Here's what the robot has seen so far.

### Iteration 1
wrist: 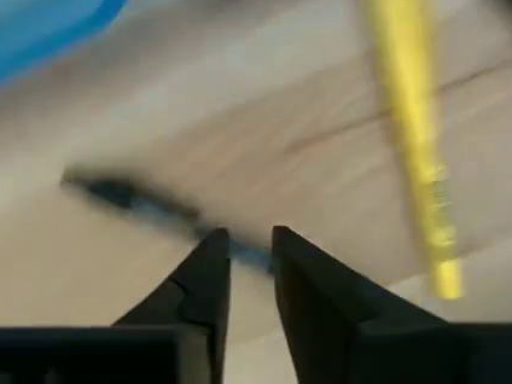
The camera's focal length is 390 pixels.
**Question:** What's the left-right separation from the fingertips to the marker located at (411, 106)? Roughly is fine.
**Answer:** right 6 centimetres


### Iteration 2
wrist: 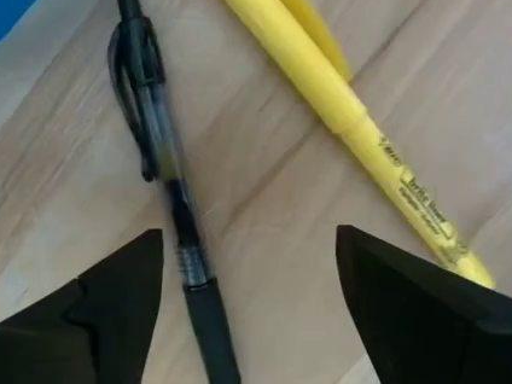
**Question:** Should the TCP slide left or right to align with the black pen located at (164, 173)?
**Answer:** left

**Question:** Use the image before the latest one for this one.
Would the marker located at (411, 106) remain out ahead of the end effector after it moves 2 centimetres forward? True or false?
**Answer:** true

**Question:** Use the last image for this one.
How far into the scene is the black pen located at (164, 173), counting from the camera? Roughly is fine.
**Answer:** about 11 centimetres

